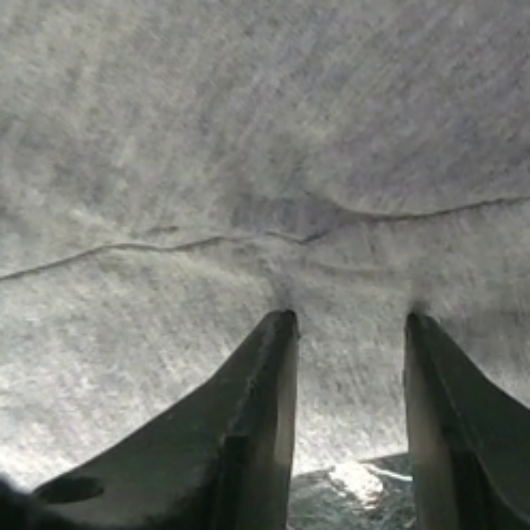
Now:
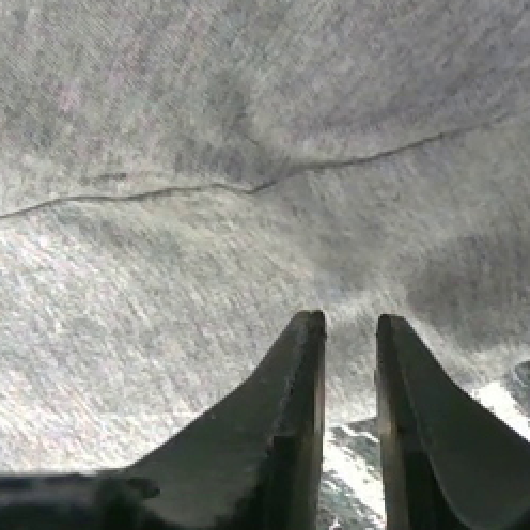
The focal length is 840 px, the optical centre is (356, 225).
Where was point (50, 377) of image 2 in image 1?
[74, 429]
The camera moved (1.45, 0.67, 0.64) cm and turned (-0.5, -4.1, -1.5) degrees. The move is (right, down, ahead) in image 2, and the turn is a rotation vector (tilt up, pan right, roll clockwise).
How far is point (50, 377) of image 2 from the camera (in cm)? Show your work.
Same point in image 1: (74, 429)
Lens distortion: small
With the camera's turn undone = (74, 429) rotated by (0.5, 4.1, 1.5) degrees = (135, 411)
Parallax in x = 135 - 50 = 85 px
Pixels from centre = 135 - 356 = -221 px
Depth = (focal length × move right - pixels from centre × move ahead) / parallax = (840 × 1.45 - (-221) × 0.64) / 85 = (1218 - (-141.44)) / 85 = 1359.44 / 85 = 16.0 cm
